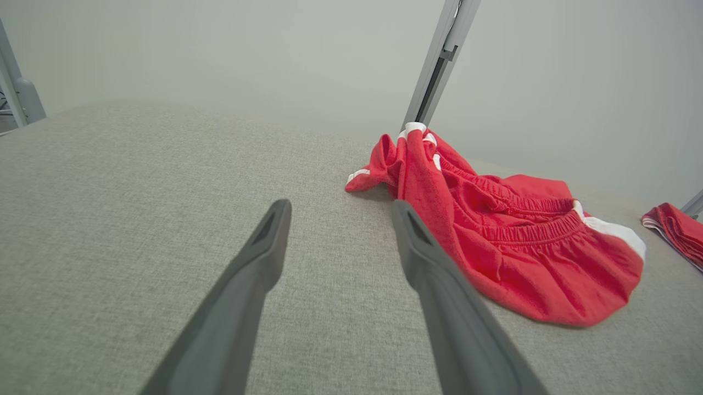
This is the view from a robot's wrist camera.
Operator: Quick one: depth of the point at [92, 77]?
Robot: 0.649 m.
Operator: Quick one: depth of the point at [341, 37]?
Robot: 0.601 m.
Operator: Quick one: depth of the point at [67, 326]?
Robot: 0.139 m.
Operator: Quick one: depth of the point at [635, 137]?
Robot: 0.729 m.
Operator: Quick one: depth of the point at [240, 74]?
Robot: 0.647 m.
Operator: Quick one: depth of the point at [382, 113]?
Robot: 0.706 m.
